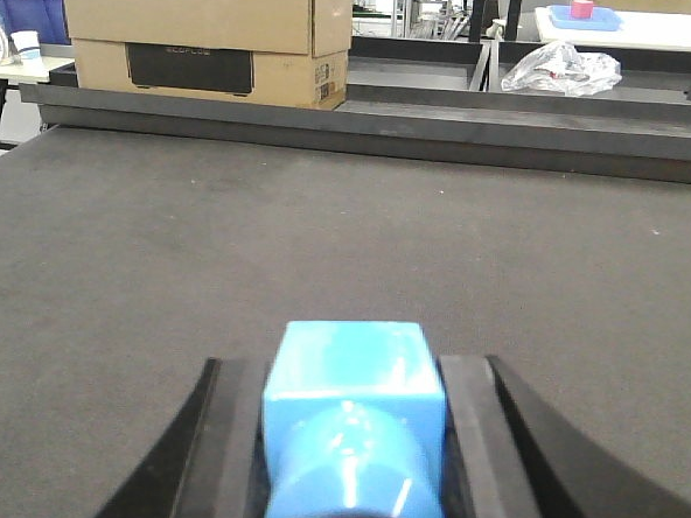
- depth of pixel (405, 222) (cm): 84.5
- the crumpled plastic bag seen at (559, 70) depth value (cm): 165.9
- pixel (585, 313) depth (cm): 66.9
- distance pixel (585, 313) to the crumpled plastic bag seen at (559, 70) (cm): 121.0
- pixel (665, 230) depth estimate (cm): 82.7
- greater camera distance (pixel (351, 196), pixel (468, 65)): pixel (468, 65)
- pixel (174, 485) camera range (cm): 8.1
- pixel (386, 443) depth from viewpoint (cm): 9.0
